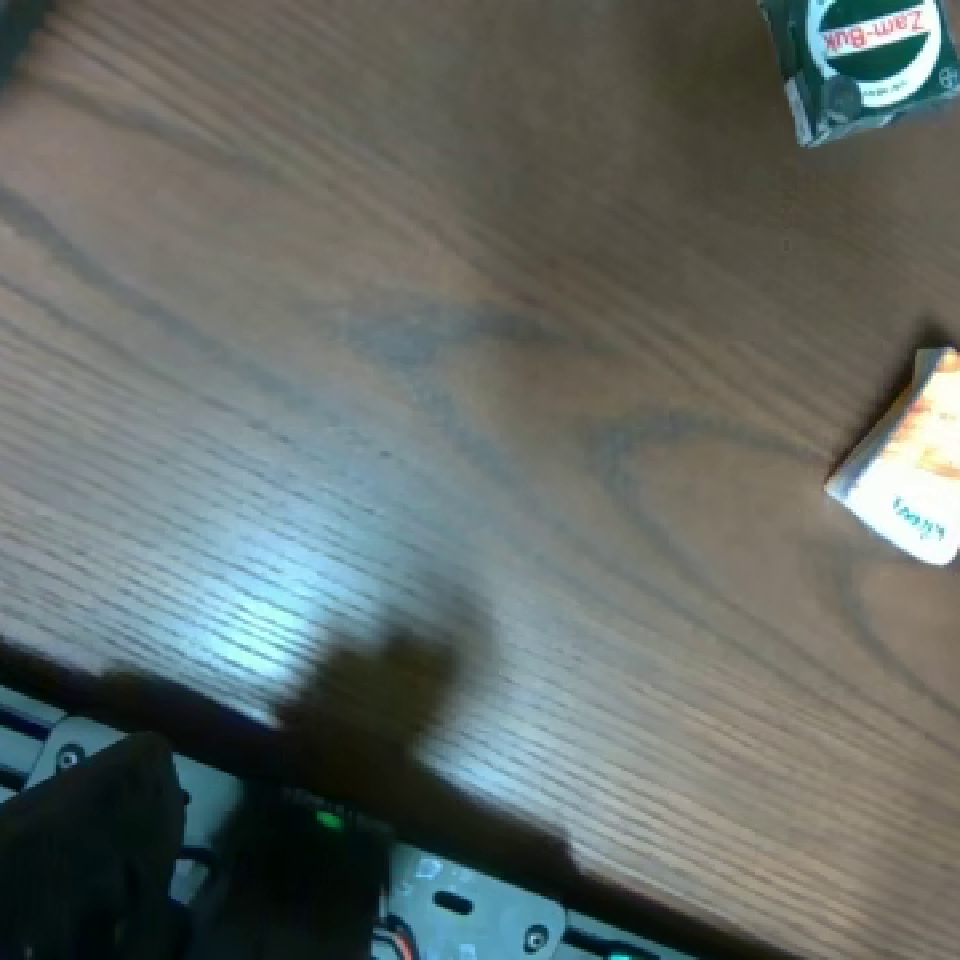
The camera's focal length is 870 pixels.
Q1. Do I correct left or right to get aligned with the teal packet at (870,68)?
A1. Right.

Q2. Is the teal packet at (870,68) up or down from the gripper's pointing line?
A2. Up.

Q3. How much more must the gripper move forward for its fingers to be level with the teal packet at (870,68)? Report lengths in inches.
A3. 11.4 inches.

